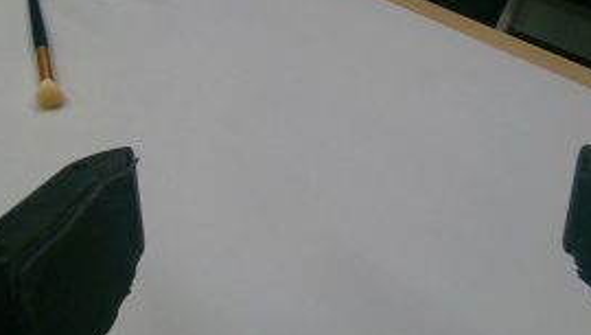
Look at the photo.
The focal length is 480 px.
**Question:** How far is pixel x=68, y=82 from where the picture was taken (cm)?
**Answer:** 26 centimetres.

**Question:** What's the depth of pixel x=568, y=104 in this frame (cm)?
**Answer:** Around 34 centimetres.

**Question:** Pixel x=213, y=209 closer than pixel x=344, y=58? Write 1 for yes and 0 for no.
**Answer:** 1

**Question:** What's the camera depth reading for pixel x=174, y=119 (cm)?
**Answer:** I'd estimate 25 centimetres.

